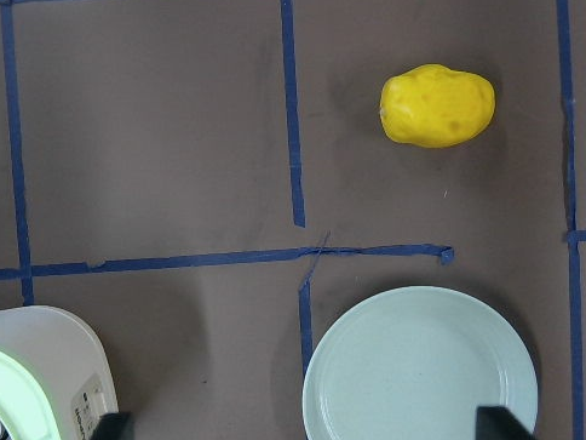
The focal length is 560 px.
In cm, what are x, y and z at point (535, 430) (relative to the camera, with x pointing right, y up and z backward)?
(21.6, -18.8, -51.0)

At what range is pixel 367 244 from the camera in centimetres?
49.5

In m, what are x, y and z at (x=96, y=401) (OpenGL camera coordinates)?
(-0.148, -0.137, -0.415)

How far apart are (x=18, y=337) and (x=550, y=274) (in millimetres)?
431

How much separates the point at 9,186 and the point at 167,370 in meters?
0.214

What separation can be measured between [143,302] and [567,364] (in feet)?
1.243

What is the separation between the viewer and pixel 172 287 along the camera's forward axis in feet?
1.610

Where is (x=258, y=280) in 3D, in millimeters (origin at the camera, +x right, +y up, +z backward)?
(-31, -53, -494)

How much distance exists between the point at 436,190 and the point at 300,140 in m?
0.126

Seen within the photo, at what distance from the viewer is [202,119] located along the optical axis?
482mm

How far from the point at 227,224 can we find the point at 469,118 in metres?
0.217

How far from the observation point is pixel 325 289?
19.54 inches

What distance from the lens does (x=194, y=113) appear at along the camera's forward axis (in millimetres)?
482

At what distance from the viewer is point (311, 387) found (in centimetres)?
48.2

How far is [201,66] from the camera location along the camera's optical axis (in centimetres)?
47.9

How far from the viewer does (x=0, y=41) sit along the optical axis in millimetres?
470

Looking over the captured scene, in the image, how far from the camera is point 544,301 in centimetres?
50.4

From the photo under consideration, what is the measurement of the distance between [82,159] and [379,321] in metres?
0.294
